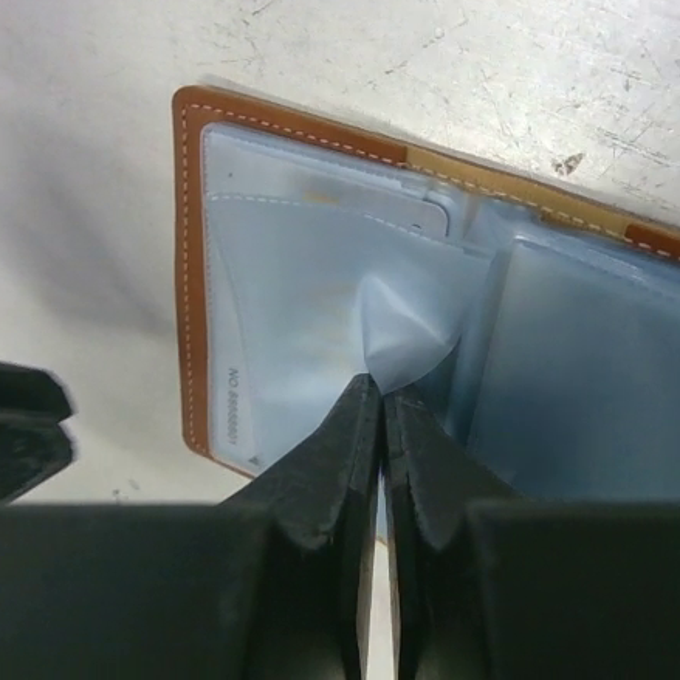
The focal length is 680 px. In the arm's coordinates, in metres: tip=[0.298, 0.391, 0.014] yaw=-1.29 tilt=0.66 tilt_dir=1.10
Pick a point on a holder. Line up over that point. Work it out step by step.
Holder: at (194, 262)
Where the gripper would land: (394, 377)
Gap right in the picture ≈ -0.056 m
Gap up in the picture ≈ 0.018 m
Picture right, in the arm's axes = (cos(yaw), sin(yaw)) = (cos(-1.29), sin(-1.29)) = (0.277, -0.961)
Picture up, in the arm's axes = (-sin(yaw), cos(yaw)) = (0.961, 0.277)
Move = gap right × picture right + gap up × picture up = -0.056 × (0.277, -0.961) + 0.018 × (0.961, 0.277) = (0.002, 0.059) m
Target = tip + move = (0.298, 0.391) + (0.002, 0.059) = (0.300, 0.450) m
Distance to move = √(0.002² + 0.059²) = 0.059 m
Lined up to begin with (within 0.02 m)? 0.059 ≥ 0.02, so no
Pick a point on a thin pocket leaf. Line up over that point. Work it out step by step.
Thin pocket leaf: at (403, 332)
Where the gripper would land: (394, 377)
Gap right in the picture ≈ 0.006 m
Gap up in the picture ≈ 0.017 m
Picture right, in the arm's axes = (cos(yaw), sin(yaw)) = (cos(-1.29), sin(-1.29)) = (0.277, -0.961)
Picture up, in the arm's axes = (-sin(yaw), cos(yaw)) = (0.961, 0.277)
Move = gap right × picture right + gap up × picture up = 0.006 × (0.277, -0.961) + 0.017 × (0.961, 0.277) = (0.018, -0.001) m
Target = tip + move = (0.298, 0.391) + (0.018, -0.001) = (0.316, 0.390) m
Distance to move = √(0.018² + (-0.001)²) = 0.018 m
Lined up to begin with (within 0.02 m)? 0.018 < 0.02, so yes
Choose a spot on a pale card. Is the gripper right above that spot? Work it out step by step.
Pale card: at (279, 324)
Where the gripper would land: (394, 377)
Gap right in the picture ≈ -0.029 m
Gap up in the picture ≈ 0.008 m
Picture right, in the arm's axes = (cos(yaw), sin(yaw)) = (cos(-1.29), sin(-1.29)) = (0.277, -0.961)
Picture up, in the arm's axes = (-sin(yaw), cos(yaw)) = (0.961, 0.277)
Move = gap right × picture right + gap up × picture up = -0.029 × (0.277, -0.961) + 0.008 × (0.961, 0.277) = (0.000, 0.030) m
Target = tip + move = (0.298, 0.391) + (0.000, 0.030) = (0.298, 0.421) m
Distance to move = √(0.000² + 0.030²) = 0.030 m
Lined up (within 0.02 m)? 0.030 ≥ 0.02, so no
